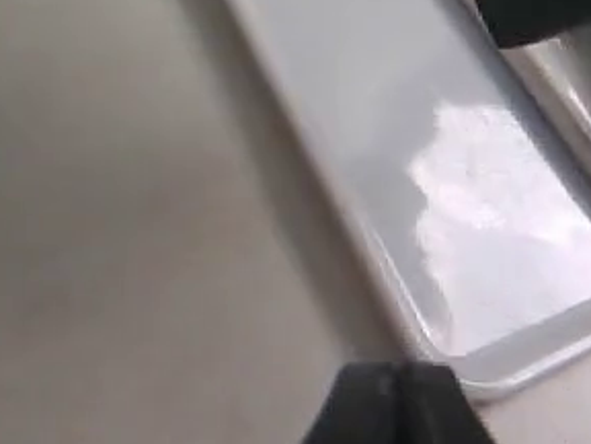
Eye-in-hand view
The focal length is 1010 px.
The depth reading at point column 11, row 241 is 31.1 cm.
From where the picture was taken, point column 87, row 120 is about 34.3 cm away.
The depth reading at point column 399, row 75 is 42.8 cm.
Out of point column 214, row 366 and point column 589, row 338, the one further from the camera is point column 589, row 338.
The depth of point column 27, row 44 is 34.7 cm.
